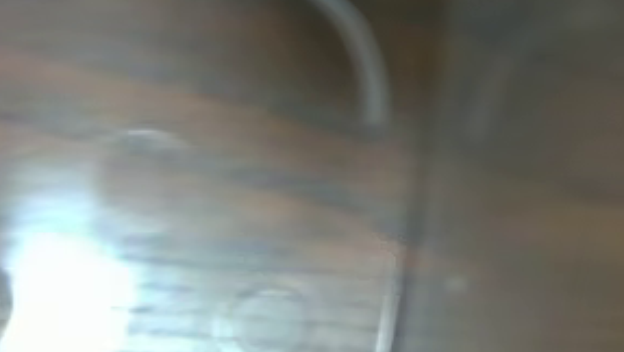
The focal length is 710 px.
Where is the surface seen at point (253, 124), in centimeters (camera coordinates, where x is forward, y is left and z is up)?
(14.5, 1.1, 1.0)

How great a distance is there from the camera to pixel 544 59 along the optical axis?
0.471 feet

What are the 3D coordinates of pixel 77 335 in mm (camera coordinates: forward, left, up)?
(153, 48, -34)

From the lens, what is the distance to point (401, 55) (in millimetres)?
142

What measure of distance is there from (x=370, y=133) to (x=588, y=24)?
0.166 feet

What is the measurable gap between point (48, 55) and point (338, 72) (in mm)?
55

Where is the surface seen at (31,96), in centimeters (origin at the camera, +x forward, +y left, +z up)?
(14.2, 5.3, 1.5)

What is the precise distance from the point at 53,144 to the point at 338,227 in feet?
0.191

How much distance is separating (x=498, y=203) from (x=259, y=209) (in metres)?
0.051

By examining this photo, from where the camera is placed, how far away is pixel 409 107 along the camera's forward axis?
0.145m

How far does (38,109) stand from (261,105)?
4.2 centimetres

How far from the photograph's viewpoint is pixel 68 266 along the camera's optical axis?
0.492ft

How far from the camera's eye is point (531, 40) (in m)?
0.143

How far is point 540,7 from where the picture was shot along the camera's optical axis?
0.141 m

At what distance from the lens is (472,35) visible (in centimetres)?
14.2

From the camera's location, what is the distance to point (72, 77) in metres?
0.141

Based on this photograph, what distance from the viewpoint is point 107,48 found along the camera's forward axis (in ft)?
0.461
